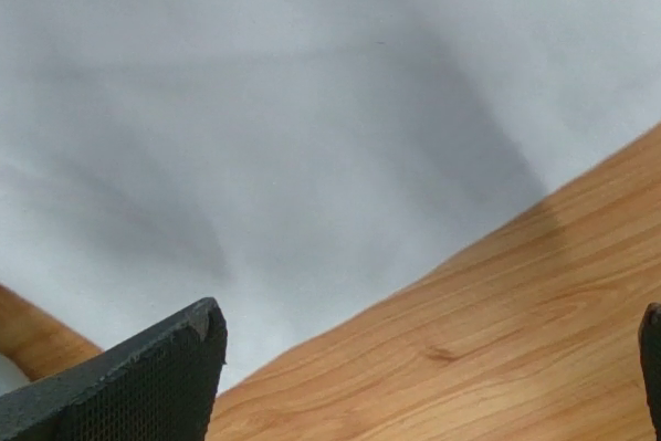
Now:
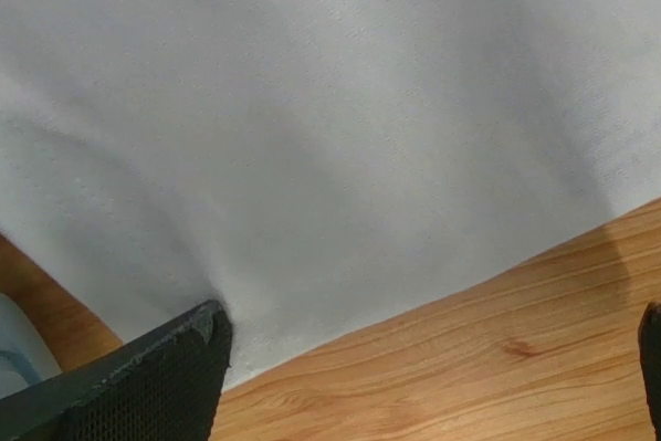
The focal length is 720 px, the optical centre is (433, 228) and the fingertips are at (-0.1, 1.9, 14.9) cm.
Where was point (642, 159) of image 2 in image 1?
[528, 164]
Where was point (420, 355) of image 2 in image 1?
[357, 369]
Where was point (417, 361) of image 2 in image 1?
[356, 375]
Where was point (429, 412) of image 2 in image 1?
[377, 419]
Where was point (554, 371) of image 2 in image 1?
[477, 372]
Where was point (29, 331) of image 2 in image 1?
[23, 378]
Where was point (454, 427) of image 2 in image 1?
[402, 429]
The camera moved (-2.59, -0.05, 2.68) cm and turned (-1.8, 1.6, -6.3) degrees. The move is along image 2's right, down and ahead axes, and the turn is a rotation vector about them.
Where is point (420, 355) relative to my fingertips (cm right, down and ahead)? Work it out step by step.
Match in image 1: (357, 369)
Lens distortion: small
With the camera's turn undone = (357, 369) rotated by (1.8, -1.6, 6.3) degrees = (323, 336)
Disparity in x = 323 - 420 = -97 px
Pixels from centre = 323 - 433 = -110 px
Depth = (focal length * move right - pixels from centre * move ahead) / disparity = (720 * (-2.59) - (-110) * 2.68) / (-97) = (-1864.8 - (-294.8)) / (-97) = -1570 / (-97) = 16.2 cm
Right of the camera = (x - centre x) * depth / focal length = (420 - 433) * 16.2 / 720 = -0.3 cm
Down from the camera = (y - centre y) * depth / focal length = (355 - 228) * 16.2 / 720 = 2.9 cm
From the fingertips = (right, down, depth) - fingertips = (-0.3, 2.9, 16.2) - (-0.1, 1.9, 14.9) = (-0.2, 1.0, 1.3) cm
Is that point where the fingertips would close? maybe
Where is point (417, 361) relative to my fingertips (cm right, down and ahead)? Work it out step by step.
Match in image 1: (356, 375)
Lens distortion: small
With the camera's turn undone = (356, 375) rotated by (1.8, -1.6, 6.3) degrees = (322, 342)
Disparity in x = 322 - 417 = -95 px
Pixels from centre = 322 - 433 = -111 px
Depth = (focal length * move right - pixels from centre * move ahead) / disparity = (720 * (-2.59) - (-111) * 2.68) / (-95) = (-1864.8 - (-297.48)) / (-95) = -1567.32 / (-95) = 16.5 cm
Right of the camera = (x - centre x) * depth / focal length = (417 - 433) * 16.5 / 720 = -0.4 cm
Down from the camera = (y - centre y) * depth / focal length = (361 - 228) * 16.5 / 720 = 3.0 cm
From the fingertips = (right, down, depth) - fingertips = (-0.4, 3.0, 16.5) - (-0.1, 1.9, 14.9) = (-0.3, 1.1, 1.6) cm
Is that point where the fingertips would close? no
